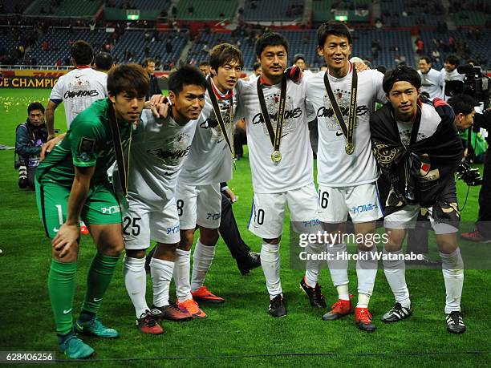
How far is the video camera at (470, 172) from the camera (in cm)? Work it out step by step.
Endpoints: (458, 167), (481, 183)
Real size ≈ 27.5 cm
Apparent size = √((481 - 458)² + (183 - 167)²) = 28 px
Focal length ≈ 640 px
Distance = focal length × real size / apparent size = 640 × 27.5 / 28 = 628.6 cm
